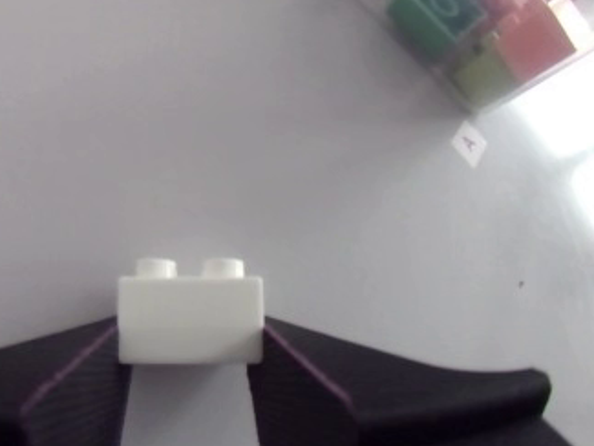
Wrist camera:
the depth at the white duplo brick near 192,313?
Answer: 3.1 inches
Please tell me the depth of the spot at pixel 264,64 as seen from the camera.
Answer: 5.7 inches
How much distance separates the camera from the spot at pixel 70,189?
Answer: 4.4 inches
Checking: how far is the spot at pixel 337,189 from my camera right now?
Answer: 5.6 inches
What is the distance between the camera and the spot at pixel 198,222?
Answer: 4.9 inches
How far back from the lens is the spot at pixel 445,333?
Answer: 5.6 inches
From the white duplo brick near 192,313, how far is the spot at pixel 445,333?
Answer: 4.0 inches
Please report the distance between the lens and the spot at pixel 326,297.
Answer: 5.1 inches
